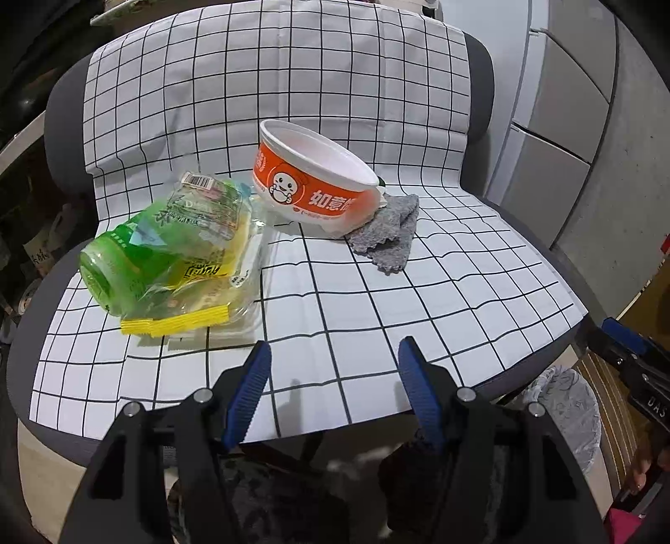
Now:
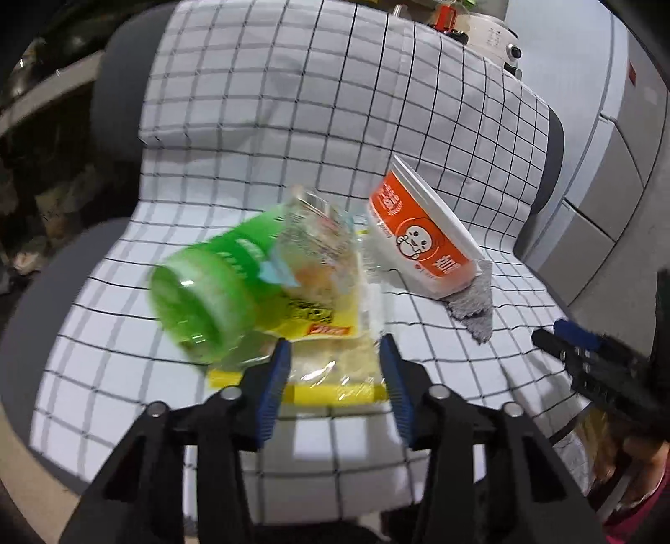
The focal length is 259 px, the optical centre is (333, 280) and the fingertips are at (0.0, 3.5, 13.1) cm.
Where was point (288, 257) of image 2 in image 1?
[160, 226]
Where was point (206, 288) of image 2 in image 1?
[101, 262]
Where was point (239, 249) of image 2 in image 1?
[123, 229]
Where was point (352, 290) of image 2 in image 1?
[231, 243]
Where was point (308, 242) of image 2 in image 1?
[183, 212]
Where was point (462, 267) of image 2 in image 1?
[352, 200]
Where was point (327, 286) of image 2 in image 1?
[198, 242]
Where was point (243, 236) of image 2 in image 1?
[130, 220]
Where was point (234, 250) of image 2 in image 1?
[120, 230]
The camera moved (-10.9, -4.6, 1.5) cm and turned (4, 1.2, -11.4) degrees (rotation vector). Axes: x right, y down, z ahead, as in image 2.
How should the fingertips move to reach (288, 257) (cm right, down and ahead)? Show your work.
Same point in image 1: (160, 226)
Lens distortion: too large to triangulate
Depth ≈ 16.2 cm
Right of the camera = (x - centre x) · depth / focal length = (288 - 333) · 16.2 / 259 = -2.8 cm
Down from the camera = (y - centre y) · depth / focal length = (257 - 280) · 16.2 / 259 = -1.4 cm
From the fingertips = (right, down, depth) - fingertips = (-2.8, -1.4, 16.2) - (0.0, 3.5, 13.1) = (-2.8, -4.9, 3.1) cm
Between the fingers? no
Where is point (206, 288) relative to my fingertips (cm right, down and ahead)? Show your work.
Same point in image 1: (101, 262)
Lens distortion: too large to triangulate
Depth ≈ 11.3 cm
Right of the camera ≈ -6.0 cm
Down from the camera ≈ 0.4 cm
From the fingertips = (right, down, depth) - fingertips = (-6.0, 0.4, 11.3) - (0.0, 3.5, 13.1) = (-6.0, -3.1, -1.8) cm
Between the fingers? no
